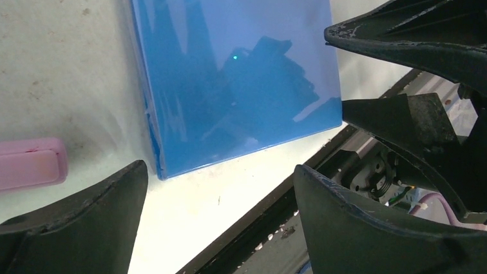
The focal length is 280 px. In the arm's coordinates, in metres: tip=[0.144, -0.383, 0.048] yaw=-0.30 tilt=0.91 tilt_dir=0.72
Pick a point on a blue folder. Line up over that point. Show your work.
Blue folder: at (238, 60)
Where the gripper would land: (193, 161)
Offset right in the image ≈ 0.033 m
Offset up in the image ≈ 0.065 m
Image right, in the arm's axes = (cos(yaw), sin(yaw)) = (cos(-0.30), sin(-0.30)) = (0.955, -0.296)
Image up, in the arm's axes = (-sin(yaw), cos(yaw)) = (0.296, 0.955)
Move = offset right × image right + offset up × image up = 0.033 × (0.955, -0.296) + 0.065 × (0.296, 0.955) = (0.051, 0.052) m
Target = tip + move = (0.144, -0.383) + (0.051, 0.052) = (0.195, -0.331) m
Distance to move = √(0.051² + 0.052²) = 0.073 m
Lined up to begin with (within 0.02 m)? 0.073 ≥ 0.02, so no
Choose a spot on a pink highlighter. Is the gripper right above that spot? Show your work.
Pink highlighter: at (7, 166)
Where the gripper would land: (193, 161)
Offset right in the image ≈ -0.092 m
Offset up in the image ≈ 0.011 m
Image right, in the arm's axes = (cos(yaw), sin(yaw)) = (cos(-0.30), sin(-0.30)) = (0.955, -0.296)
Image up, in the arm's axes = (-sin(yaw), cos(yaw)) = (0.296, 0.955)
Move = offset right × image right + offset up × image up = -0.092 × (0.955, -0.296) + 0.011 × (0.296, 0.955) = (-0.085, 0.038) m
Target = tip + move = (0.144, -0.383) + (-0.085, 0.038) = (0.059, -0.345) m
Distance to move = √((-0.085)² + 0.038²) = 0.093 m
Lined up (within 0.02 m)? 0.093 ≥ 0.02, so no
